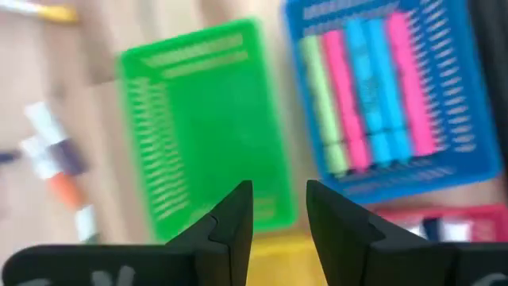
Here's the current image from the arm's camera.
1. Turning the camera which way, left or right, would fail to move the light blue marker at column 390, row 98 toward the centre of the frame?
left
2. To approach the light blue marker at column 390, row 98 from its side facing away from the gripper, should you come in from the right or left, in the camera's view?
right
